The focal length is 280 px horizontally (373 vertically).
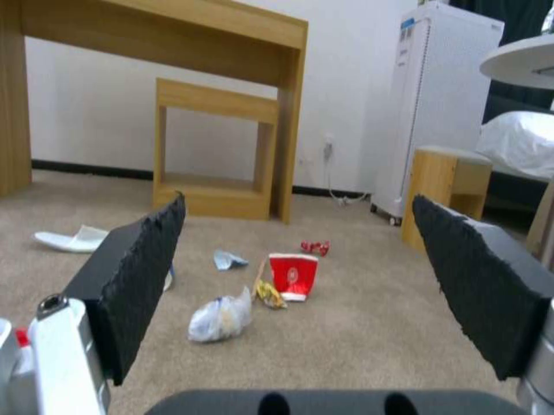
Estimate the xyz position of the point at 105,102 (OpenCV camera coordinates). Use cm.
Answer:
(-109.6, -50.8, 174.4)

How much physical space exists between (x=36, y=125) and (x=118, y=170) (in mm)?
481

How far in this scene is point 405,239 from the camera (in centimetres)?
154.1

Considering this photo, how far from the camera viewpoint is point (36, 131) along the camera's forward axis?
5.465ft

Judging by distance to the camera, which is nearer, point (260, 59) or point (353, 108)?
point (260, 59)

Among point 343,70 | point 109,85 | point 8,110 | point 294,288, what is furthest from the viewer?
point 343,70

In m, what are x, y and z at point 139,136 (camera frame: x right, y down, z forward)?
(-0.916, -0.360, 1.824)

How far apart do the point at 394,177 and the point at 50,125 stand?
7.148 ft

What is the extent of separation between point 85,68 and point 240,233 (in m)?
1.316

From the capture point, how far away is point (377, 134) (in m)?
2.294

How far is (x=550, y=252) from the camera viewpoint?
1.116 metres

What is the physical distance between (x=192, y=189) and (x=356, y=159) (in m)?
1.404

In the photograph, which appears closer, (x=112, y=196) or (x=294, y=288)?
(x=294, y=288)

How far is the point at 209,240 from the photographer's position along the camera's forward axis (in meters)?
1.184

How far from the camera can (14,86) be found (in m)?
1.313

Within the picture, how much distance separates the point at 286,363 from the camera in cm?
64.9

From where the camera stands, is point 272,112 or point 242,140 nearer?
point 272,112

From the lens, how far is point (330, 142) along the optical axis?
86.16 inches

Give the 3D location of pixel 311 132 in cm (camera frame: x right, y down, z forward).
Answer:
(26.3, -44.5, 214.7)

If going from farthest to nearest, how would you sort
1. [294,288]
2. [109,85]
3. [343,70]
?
[343,70] > [109,85] > [294,288]

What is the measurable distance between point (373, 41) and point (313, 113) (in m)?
0.652

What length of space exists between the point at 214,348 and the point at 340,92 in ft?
6.147

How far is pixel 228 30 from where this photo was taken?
4.172 ft
